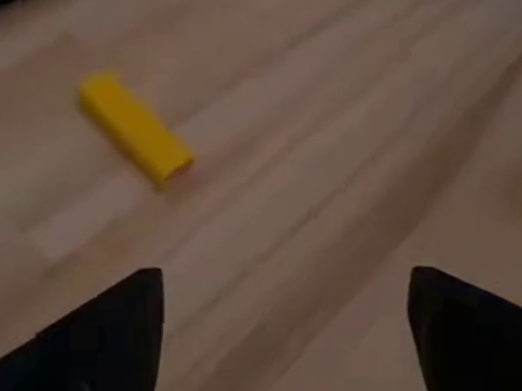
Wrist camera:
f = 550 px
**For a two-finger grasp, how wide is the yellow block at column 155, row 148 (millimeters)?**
Best guess: 26 millimeters.

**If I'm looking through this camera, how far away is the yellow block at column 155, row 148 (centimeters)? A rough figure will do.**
It's about 31 centimeters away.

